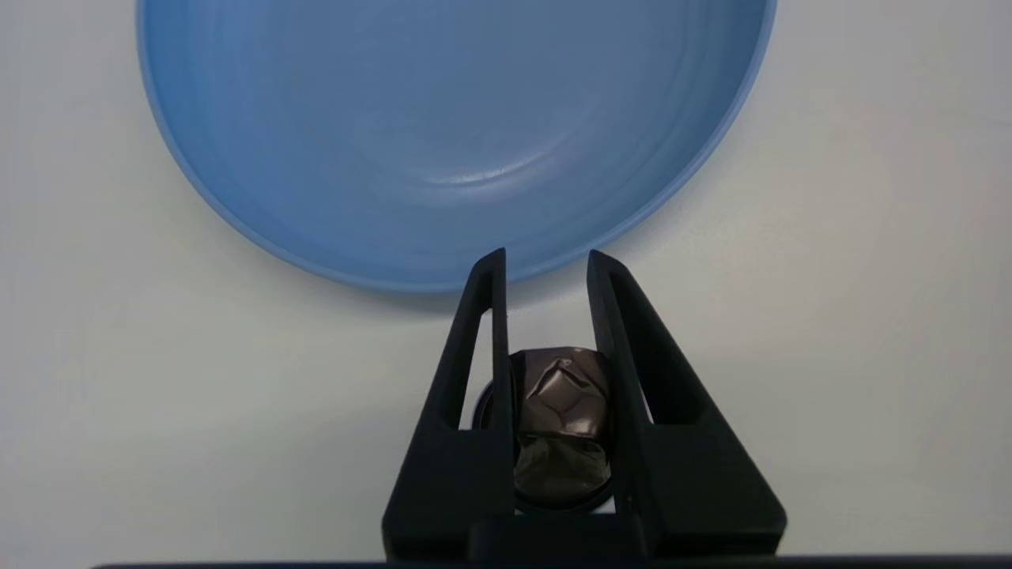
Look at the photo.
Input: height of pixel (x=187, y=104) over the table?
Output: 2.2 cm
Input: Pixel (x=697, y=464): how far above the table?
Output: 9.3 cm
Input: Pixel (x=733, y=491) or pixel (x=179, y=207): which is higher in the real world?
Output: pixel (x=733, y=491)
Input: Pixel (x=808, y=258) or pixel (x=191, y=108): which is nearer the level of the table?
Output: pixel (x=808, y=258)
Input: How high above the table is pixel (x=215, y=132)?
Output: 1.7 cm
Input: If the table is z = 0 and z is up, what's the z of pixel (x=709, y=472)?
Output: 9.4 cm
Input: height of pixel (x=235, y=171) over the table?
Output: 1.7 cm
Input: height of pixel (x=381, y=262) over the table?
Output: 1.6 cm
